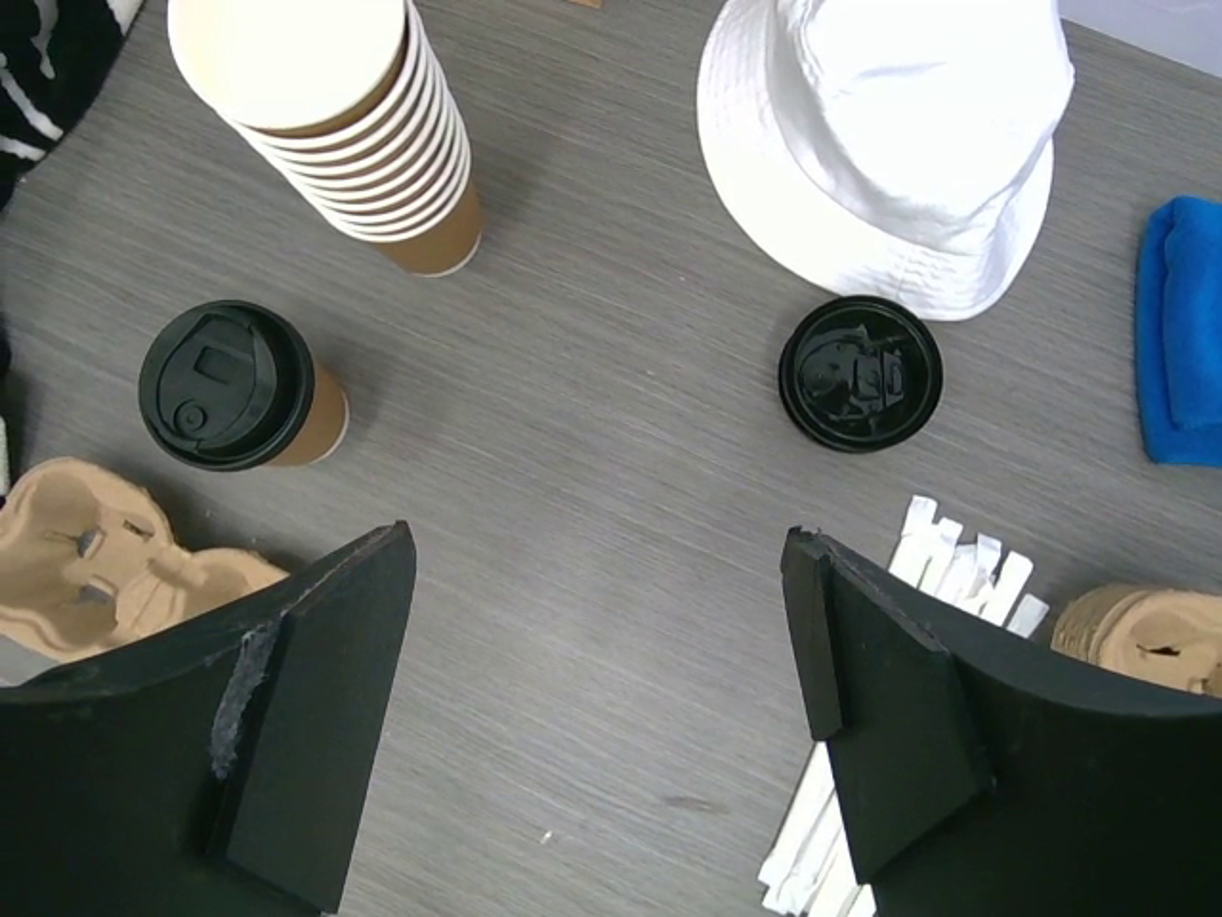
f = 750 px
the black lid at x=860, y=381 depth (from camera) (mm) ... 439
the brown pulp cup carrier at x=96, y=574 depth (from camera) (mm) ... 459
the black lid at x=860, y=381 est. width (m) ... 0.09
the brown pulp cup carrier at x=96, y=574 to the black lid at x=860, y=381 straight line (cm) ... 48
